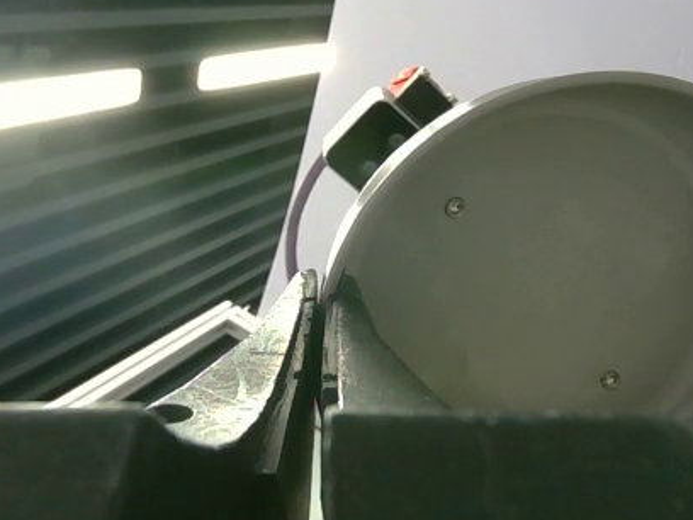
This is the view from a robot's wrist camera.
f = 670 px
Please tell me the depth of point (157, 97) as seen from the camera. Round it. 2.3 m
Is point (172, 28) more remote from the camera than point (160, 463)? yes
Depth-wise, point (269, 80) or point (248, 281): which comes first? point (269, 80)
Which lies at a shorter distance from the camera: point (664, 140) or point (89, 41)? point (664, 140)
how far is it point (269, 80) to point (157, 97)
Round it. 0.7 m
